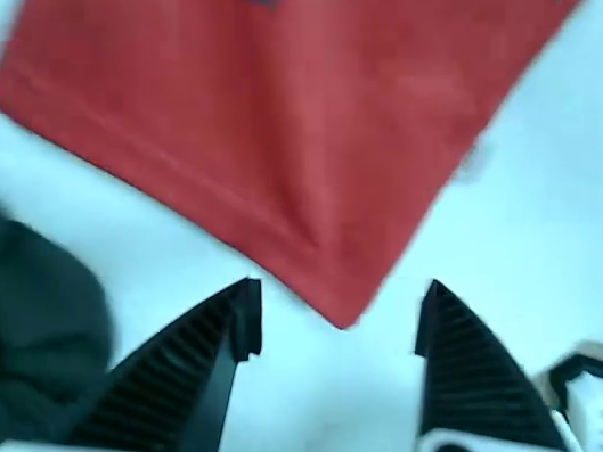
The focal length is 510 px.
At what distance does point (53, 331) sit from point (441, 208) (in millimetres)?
147

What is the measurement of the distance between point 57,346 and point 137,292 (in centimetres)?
3.5

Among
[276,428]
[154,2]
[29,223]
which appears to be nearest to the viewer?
[154,2]

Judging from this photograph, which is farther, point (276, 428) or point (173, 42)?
point (276, 428)

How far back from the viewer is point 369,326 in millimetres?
210

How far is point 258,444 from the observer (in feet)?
0.771

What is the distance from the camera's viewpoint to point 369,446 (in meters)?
0.234

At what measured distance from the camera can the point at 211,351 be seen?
103 mm

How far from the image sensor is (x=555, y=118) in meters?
0.177

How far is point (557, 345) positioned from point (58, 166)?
20.5cm

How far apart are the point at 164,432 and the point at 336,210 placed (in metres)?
0.119

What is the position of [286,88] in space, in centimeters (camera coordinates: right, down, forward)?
(-0.5, -4.6, 17.2)

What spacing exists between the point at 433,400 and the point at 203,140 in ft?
0.402

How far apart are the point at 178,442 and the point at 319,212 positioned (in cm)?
11.9

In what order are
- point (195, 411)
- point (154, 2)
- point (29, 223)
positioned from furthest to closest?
point (29, 223), point (154, 2), point (195, 411)

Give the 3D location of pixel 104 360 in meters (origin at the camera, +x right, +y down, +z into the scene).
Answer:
(-0.081, 0.055, 0.211)

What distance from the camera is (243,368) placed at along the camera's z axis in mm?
220

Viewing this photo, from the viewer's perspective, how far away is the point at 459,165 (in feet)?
0.603

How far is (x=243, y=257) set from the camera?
0.200m

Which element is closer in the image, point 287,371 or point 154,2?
point 154,2

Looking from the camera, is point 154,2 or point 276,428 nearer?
point 154,2

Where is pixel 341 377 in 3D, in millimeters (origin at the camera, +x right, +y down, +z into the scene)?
(17, 64, 220)

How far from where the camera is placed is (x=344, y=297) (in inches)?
8.03
